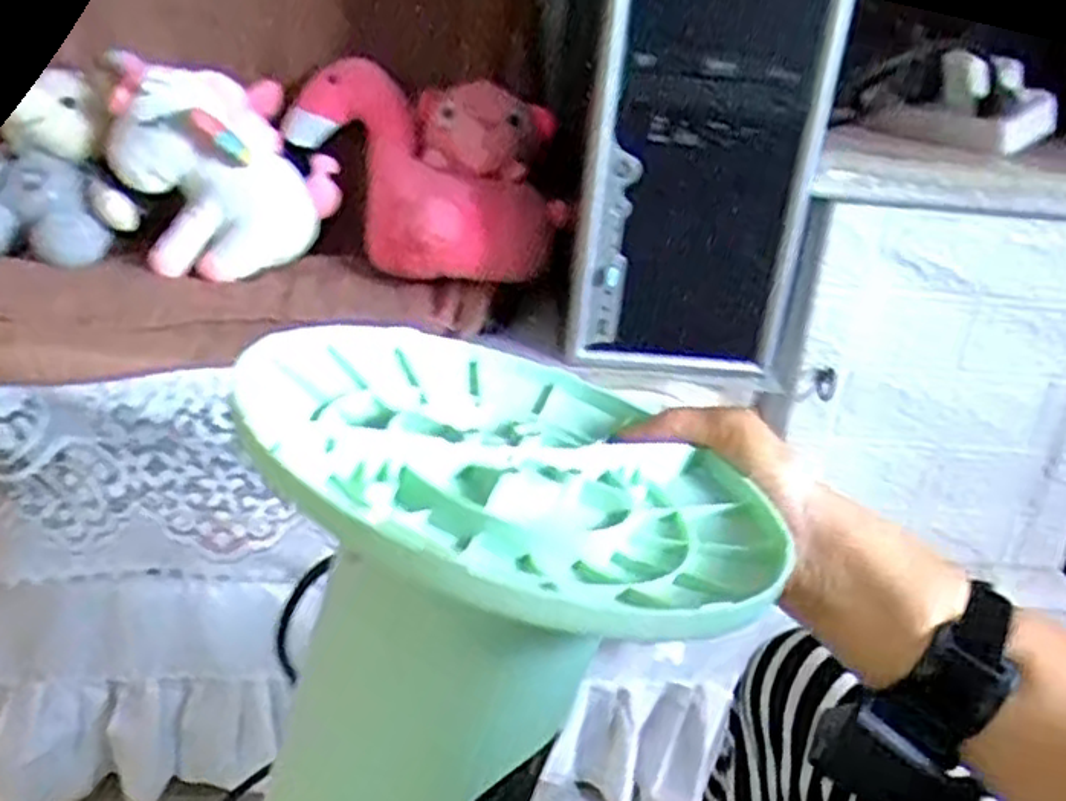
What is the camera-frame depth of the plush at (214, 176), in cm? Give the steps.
Edges: (108, 166), (339, 166)
True size parallel to the image plane ≈ 21.3 cm
Size in the image = 339 - 108 = 231 px
Focal length ≈ 880 px
Distance from the camera = focal length · true size / size in the image = 880 · 21.3 / 231 = 81.1 cm
